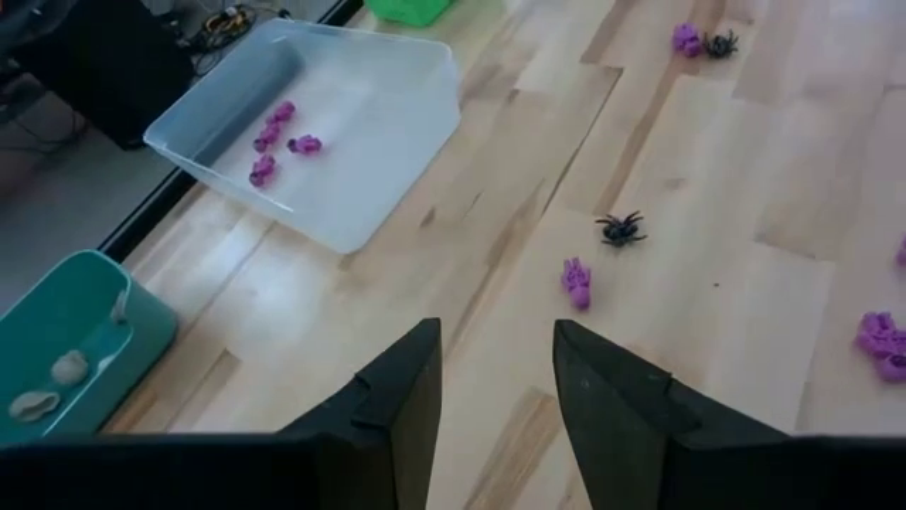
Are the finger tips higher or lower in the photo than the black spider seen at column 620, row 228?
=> Lower
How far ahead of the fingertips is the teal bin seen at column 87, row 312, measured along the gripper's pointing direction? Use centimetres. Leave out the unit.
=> 24.7
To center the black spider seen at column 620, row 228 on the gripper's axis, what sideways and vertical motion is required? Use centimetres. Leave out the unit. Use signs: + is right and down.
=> 9.9, 3.1
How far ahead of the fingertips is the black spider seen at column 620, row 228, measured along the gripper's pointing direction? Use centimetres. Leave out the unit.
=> 20.1
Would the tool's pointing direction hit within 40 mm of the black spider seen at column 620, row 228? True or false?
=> False
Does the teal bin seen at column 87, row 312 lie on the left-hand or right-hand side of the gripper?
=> left
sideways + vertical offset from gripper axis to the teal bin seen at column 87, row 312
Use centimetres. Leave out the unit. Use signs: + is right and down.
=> -32.4, 11.8
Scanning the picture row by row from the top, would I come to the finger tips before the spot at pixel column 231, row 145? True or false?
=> False
